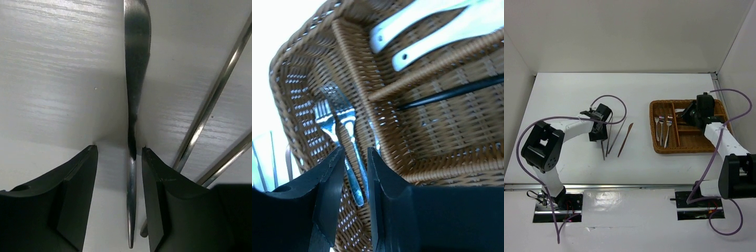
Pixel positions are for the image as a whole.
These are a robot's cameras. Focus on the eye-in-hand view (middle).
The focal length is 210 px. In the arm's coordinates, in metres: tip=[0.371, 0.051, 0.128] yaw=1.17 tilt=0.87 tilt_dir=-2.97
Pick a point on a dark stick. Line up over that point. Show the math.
Dark stick: at (463, 89)
Going straight down, the gripper lands at: (393, 134)
Error right in the picture ≈ 0.055 m
Error up in the picture ≈ 0.044 m
Picture right, in the arm's axes = (cos(yaw), sin(yaw)) = (cos(1.17), sin(1.17)) = (0.390, 0.921)
Picture up, in the arm's axes = (-sin(yaw), cos(yaw)) = (-0.921, 0.390)
Move = error right × picture right + error up × picture up = 0.055 × (0.390, 0.921) + 0.044 × (-0.921, 0.390) = (-0.019, 0.068) m
Goal = tip + move = (0.371, 0.051) + (-0.019, 0.068) = (0.352, 0.119) m
Distance to move = √((-0.019)² + 0.068²) = 0.071 m
Lined up before the move (within 0.02 m)? 0.071 ≥ 0.02, so no
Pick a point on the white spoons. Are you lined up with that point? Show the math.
White spoons: at (434, 43)
Going straight down, the gripper lands at: (393, 134)
Error right in the picture ≈ 0.027 m
Error up in the picture ≈ 0.087 m
Picture right, in the arm's axes = (cos(yaw), sin(yaw)) = (cos(1.17), sin(1.17)) = (0.390, 0.921)
Picture up, in the arm's axes = (-sin(yaw), cos(yaw)) = (-0.921, 0.390)
Move = error right × picture right + error up × picture up = 0.027 × (0.390, 0.921) + 0.087 × (-0.921, 0.390) = (-0.070, 0.059) m
Goal = tip + move = (0.371, 0.051) + (-0.070, 0.059) = (0.301, 0.110) m
Distance to move = √((-0.070)² + 0.059²) = 0.092 m
Lined up (within 0.02 m)? 0.092 ≥ 0.02, so no
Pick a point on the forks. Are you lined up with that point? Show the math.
Forks: at (340, 113)
Going straight down, the gripper lands at: (393, 134)
Error right in the picture ≈ -0.091 m
Error up in the picture ≈ 0.012 m
Picture right, in the arm's axes = (cos(yaw), sin(yaw)) = (cos(1.17), sin(1.17)) = (0.390, 0.921)
Picture up, in the arm's axes = (-sin(yaw), cos(yaw)) = (-0.921, 0.390)
Move = error right × picture right + error up × picture up = -0.091 × (0.390, 0.921) + 0.012 × (-0.921, 0.390) = (-0.047, -0.079) m
Goal = tip + move = (0.371, 0.051) + (-0.047, -0.079) = (0.324, -0.028) m
Distance to move = √((-0.047)² + (-0.079)²) = 0.092 m
Lined up (within 0.02 m)? 0.092 ≥ 0.02, so no
